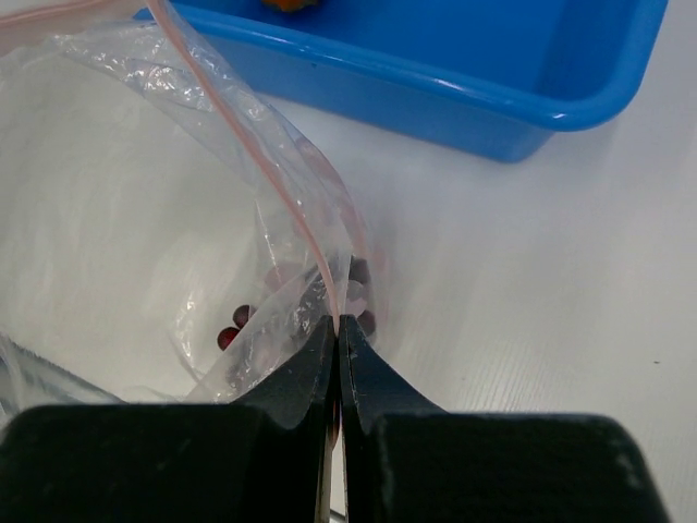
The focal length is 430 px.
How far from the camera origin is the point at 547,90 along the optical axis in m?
0.364

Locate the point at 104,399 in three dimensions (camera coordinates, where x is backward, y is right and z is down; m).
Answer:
(-0.372, -0.215, 0.118)

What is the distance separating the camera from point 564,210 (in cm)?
35.2

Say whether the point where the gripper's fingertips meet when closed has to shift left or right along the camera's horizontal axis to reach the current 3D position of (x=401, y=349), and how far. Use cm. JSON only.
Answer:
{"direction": "right", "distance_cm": 4.6}

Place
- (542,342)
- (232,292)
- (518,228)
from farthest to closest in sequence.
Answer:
(232,292)
(518,228)
(542,342)

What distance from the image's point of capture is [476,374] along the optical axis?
0.332 m

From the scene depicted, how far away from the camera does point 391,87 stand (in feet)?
1.003

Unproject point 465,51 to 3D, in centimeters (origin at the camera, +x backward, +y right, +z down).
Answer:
(-39.5, 10.9, -19.9)

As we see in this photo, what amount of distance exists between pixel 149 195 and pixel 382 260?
9.31 inches

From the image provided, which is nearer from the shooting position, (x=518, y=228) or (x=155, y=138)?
(x=518, y=228)

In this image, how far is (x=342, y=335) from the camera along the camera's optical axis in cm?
12.2

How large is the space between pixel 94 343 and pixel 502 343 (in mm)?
358

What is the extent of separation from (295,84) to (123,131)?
0.654ft

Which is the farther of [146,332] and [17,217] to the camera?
[17,217]

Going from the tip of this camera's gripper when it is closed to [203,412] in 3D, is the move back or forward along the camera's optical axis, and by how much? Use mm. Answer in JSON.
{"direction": "back", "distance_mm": 115}

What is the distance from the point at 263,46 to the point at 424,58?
17.8cm

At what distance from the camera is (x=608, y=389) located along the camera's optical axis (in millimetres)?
316

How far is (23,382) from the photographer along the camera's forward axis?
0.386m

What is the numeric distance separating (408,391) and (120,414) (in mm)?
61

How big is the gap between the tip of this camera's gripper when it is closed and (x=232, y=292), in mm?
250

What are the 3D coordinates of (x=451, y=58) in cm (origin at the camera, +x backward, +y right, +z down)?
(-39.6, 9.6, -19.3)

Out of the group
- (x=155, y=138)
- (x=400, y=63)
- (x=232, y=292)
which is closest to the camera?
(x=400, y=63)

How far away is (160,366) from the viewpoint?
373 mm

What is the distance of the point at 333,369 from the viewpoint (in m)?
0.098

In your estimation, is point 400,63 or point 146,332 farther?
point 146,332

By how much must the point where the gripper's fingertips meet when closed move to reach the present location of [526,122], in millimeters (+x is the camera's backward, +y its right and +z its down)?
(-101, 109, -104)

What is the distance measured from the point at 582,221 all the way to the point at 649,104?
0.404 ft
